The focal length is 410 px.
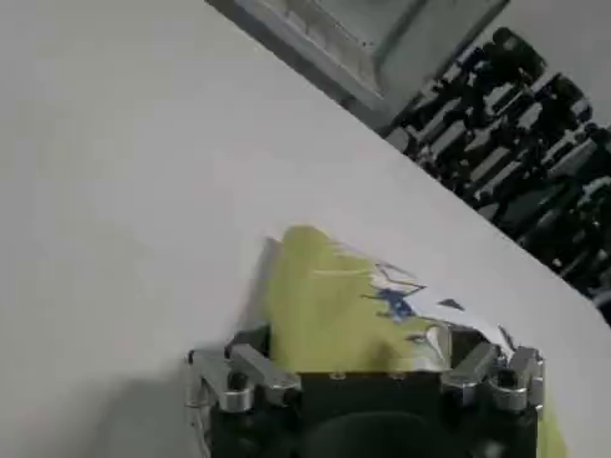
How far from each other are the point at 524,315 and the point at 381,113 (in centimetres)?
65.0

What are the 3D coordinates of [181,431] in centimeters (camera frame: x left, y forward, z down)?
(5.0, 16.8, 8.2)

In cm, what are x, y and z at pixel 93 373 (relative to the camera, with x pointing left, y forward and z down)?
(8.2, 16.4, 5.6)

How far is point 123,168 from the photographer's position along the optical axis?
0.806ft

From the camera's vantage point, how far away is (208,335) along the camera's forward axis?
206 millimetres

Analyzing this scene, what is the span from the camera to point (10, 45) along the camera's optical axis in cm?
25.6

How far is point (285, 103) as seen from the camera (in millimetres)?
461

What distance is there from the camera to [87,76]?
0.28m

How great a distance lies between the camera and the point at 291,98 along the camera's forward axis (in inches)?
18.91

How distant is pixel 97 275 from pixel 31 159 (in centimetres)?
7.1

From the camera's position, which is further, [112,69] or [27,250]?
[112,69]

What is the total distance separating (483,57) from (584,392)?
1.02 metres

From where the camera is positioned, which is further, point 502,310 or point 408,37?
point 408,37

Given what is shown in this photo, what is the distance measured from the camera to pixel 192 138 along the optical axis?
0.31 meters

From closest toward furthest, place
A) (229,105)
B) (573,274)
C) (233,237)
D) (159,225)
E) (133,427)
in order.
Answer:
(133,427) → (159,225) → (233,237) → (229,105) → (573,274)

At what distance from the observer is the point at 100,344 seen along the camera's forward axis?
0.566 feet

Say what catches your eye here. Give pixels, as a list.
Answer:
- shirt (334, 305)

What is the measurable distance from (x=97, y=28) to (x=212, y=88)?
0.09 metres
